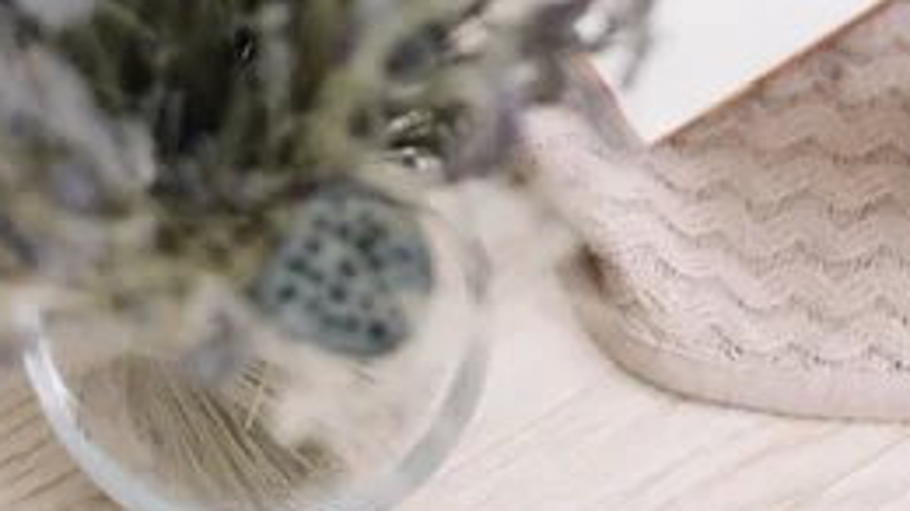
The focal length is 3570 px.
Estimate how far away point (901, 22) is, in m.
1.27
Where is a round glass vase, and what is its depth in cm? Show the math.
Pixel: (271, 421)
Opposite edges: (68, 449), (484, 386)
Span in pixels = √((484 - 68)² + (449 - 386)²) = 421 px
True span ≈ 13.7 cm
Distance from the camera = focal length · true span / span in pixels = 3570 · 13.7 / 421 = 116.2 cm
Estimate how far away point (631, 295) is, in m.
1.23
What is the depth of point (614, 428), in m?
1.22
